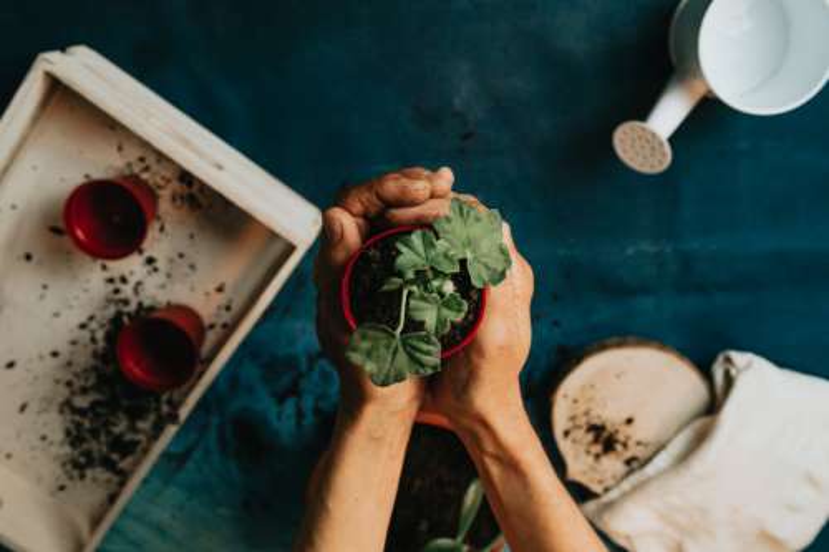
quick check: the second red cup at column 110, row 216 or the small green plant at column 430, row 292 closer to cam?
small green plant
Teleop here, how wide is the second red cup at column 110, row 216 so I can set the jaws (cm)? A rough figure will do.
7
